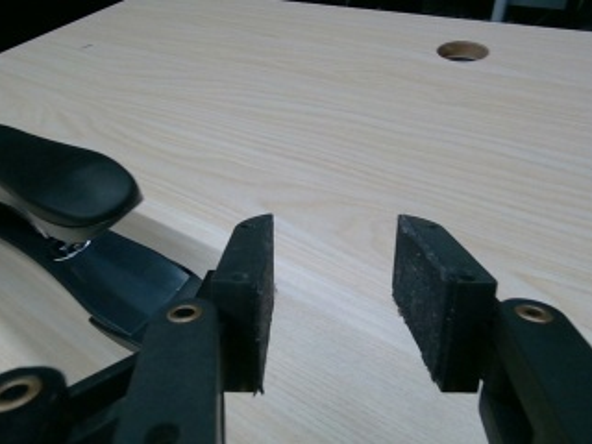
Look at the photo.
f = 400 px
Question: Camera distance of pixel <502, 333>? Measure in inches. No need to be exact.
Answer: 3 in

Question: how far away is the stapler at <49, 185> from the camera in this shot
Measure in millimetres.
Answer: 160 mm

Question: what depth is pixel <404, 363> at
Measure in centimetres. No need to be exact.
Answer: 18 cm

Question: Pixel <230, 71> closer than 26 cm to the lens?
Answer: no

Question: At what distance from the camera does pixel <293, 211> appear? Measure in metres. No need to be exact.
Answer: 0.26 m

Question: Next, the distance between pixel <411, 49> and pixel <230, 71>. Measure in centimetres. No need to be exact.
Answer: 19 cm

